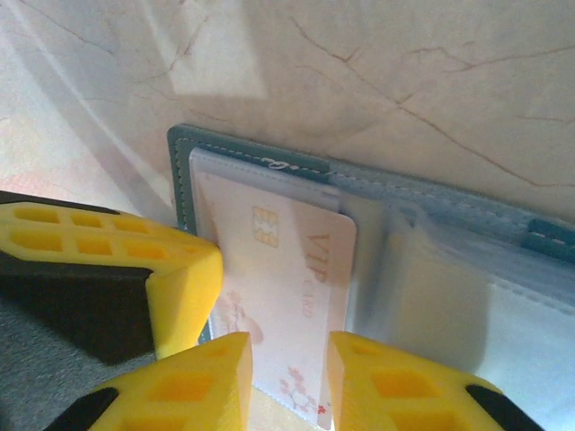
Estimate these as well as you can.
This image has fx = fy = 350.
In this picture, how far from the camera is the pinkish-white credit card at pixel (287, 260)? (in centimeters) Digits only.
10.2
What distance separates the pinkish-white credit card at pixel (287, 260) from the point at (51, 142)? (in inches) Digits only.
5.5
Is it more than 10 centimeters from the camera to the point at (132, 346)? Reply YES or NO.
NO
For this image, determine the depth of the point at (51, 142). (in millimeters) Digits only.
168
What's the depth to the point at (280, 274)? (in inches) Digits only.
4.2
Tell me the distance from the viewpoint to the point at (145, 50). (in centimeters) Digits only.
10.7
